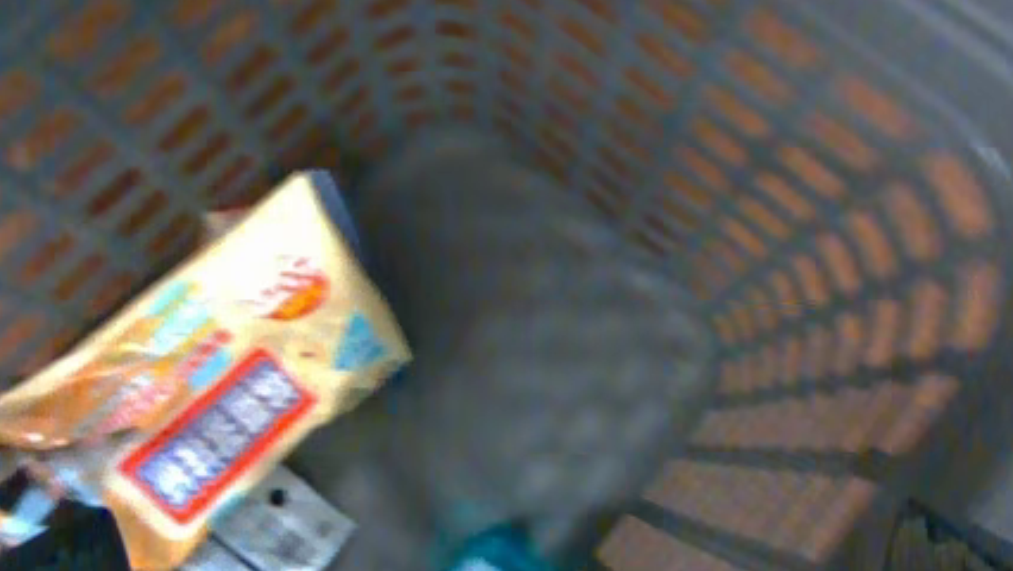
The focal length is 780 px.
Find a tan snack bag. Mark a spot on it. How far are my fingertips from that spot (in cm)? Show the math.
Where the fingertips would meet: at (506, 546), depth ≈ 9.5 cm
Tan snack bag: at (160, 417), depth ≈ 34.6 cm
Forward = object depth - fingertip depth = 34.6 - 9.5 = 25.1 cm
Right of the fingertips ≈ -15.8 cm
Down from the fingertips ≈ 3.1 cm
Distance = √(forward² + right² + down²) = √(25.1² + (-15.8)² + 3.1²) = 29.8 cm
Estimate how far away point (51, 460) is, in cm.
32.9
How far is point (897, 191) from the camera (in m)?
0.245
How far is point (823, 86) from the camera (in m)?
0.240
